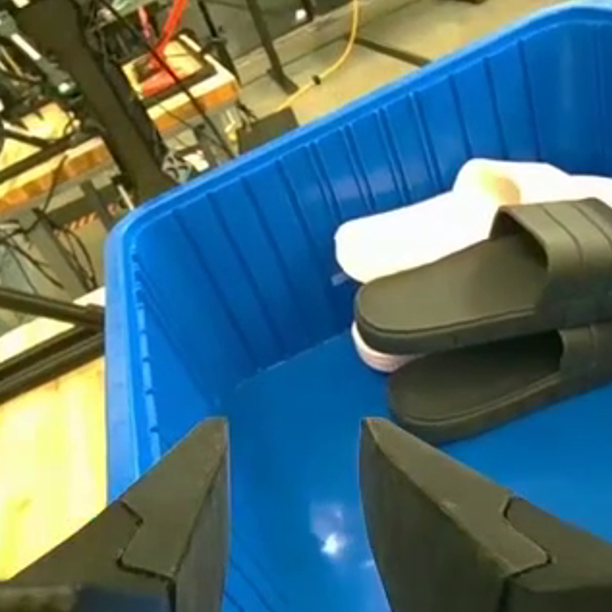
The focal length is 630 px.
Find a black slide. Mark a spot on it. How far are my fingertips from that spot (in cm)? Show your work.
Where the fingertips would meet: at (308, 443), depth: about 10.9 cm
Black slide: at (580, 263), depth: about 39.7 cm
Forward = object depth - fingertip depth = 39.7 - 10.9 = 28.8 cm
Right of the fingertips: about 20.0 cm
Down from the fingertips: about -6.5 cm
Straight-line distance = sqrt(forward^2 + right^2 + down^2) = sqrt(28.8^2 + 20.0^2 + (-6.5)^2) = 35.7 cm
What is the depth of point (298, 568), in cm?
43.8
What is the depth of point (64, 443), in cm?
69.3
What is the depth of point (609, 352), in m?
0.427
